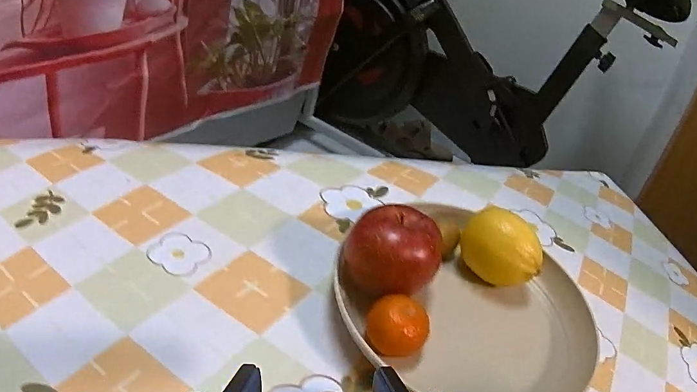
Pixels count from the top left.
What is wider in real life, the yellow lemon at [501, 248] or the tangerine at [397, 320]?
the yellow lemon
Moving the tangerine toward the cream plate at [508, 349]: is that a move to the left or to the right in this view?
right
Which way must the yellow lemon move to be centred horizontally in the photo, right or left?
left
